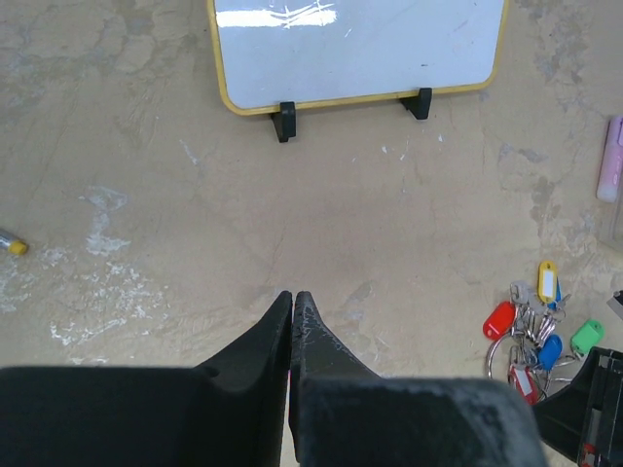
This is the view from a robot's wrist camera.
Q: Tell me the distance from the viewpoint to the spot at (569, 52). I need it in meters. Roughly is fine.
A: The distance between the lens and the spot at (569, 52) is 0.49 m.
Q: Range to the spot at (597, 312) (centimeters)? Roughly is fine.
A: The distance between the lens and the spot at (597, 312) is 45 cm.
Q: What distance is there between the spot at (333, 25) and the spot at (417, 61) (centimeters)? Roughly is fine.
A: distance from the spot at (333, 25) to the spot at (417, 61) is roughly 9 cm
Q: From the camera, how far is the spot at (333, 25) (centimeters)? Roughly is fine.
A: Seen from the camera, the spot at (333, 25) lies at a depth of 33 cm.
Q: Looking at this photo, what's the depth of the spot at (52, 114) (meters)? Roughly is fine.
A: Relative to the camera, the spot at (52, 114) sits at a depth of 0.32 m.
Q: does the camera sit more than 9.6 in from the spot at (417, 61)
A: yes
